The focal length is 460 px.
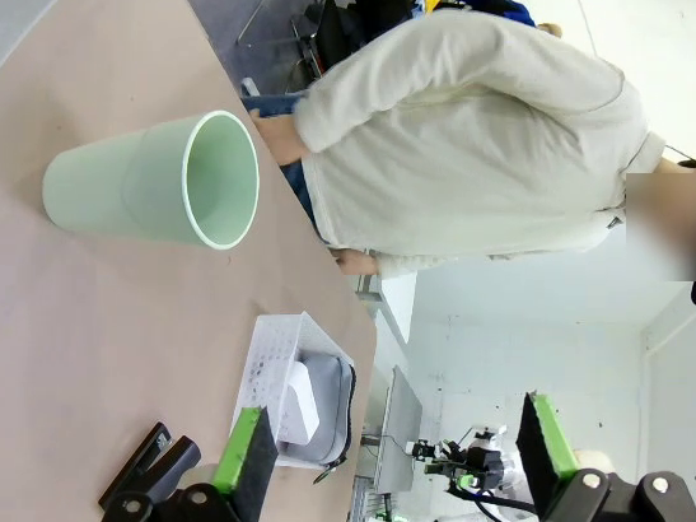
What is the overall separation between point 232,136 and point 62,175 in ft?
0.436

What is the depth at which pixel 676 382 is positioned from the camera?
2.619 meters

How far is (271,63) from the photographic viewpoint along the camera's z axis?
2278mm

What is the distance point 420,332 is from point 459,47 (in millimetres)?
3590

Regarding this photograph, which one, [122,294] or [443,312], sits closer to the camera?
[122,294]

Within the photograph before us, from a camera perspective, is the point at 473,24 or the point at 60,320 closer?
the point at 60,320

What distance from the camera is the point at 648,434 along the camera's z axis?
9.850 feet

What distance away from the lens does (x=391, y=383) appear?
6.776ft

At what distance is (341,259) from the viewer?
1025 mm

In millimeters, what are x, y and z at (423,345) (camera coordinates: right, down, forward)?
(663, 748, 3978)

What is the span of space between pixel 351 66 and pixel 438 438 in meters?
3.551

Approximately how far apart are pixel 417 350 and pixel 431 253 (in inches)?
125.67

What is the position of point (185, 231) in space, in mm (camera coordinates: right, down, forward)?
(-98, -19, 266)

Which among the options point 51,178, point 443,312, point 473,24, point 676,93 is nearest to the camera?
point 51,178

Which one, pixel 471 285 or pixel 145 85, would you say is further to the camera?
pixel 471 285

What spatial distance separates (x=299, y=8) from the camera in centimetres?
251.7

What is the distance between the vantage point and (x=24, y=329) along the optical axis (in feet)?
0.960

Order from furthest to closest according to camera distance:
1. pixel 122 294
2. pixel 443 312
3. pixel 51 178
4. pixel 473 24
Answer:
pixel 443 312, pixel 473 24, pixel 122 294, pixel 51 178

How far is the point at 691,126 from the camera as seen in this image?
2.627m

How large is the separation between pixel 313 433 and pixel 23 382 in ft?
1.642

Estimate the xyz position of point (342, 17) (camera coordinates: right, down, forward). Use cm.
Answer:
(-3.8, -127.7, 218.5)

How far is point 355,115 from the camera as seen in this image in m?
0.667

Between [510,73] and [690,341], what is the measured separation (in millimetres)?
2909
